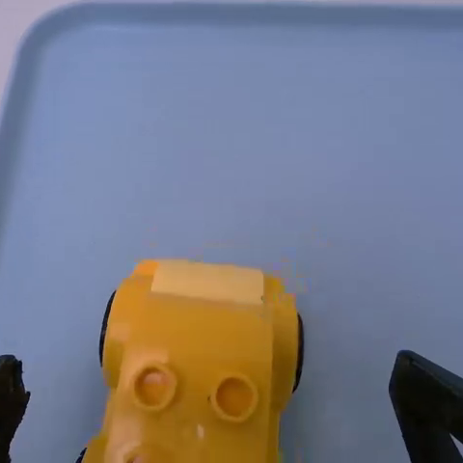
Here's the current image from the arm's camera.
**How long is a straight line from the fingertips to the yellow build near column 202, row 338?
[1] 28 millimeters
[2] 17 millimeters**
2

